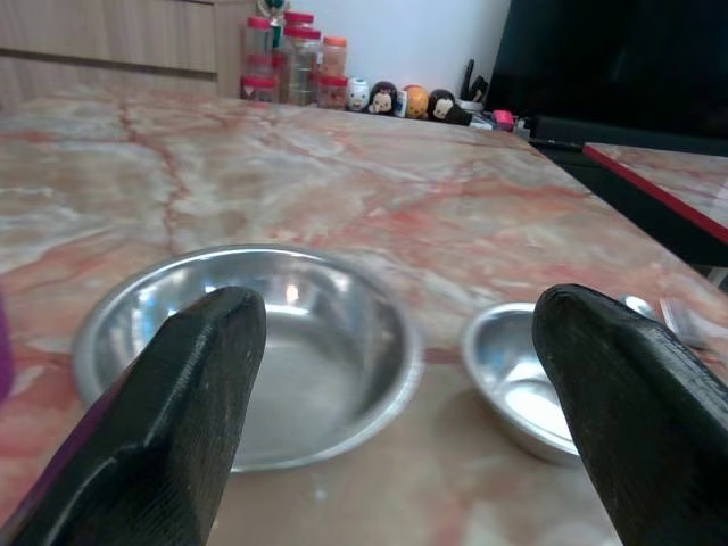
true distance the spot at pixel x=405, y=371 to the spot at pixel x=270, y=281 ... 11.7cm
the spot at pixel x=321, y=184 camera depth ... 55.6cm
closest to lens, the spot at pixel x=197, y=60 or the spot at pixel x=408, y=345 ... the spot at pixel x=408, y=345
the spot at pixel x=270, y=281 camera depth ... 30.5cm
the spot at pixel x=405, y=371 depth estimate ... 23.8cm
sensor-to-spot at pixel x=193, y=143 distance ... 62.8cm
